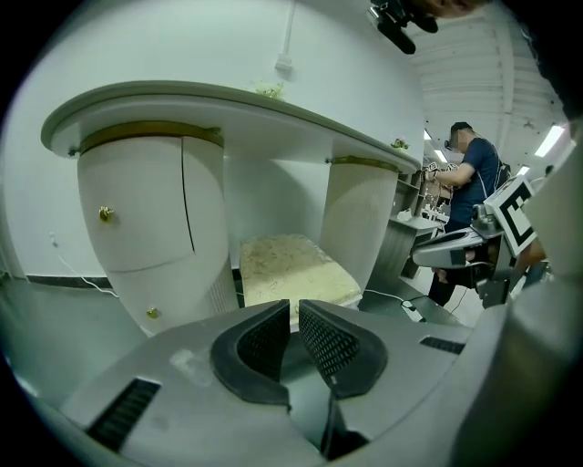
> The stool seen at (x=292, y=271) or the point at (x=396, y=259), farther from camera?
point at (x=396, y=259)
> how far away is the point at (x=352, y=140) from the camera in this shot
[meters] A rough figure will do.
0.26
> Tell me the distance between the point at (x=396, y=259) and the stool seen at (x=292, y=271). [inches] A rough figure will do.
45
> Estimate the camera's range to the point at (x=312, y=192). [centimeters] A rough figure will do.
84
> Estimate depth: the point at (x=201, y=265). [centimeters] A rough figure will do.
28
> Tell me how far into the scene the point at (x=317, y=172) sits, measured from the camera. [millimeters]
791
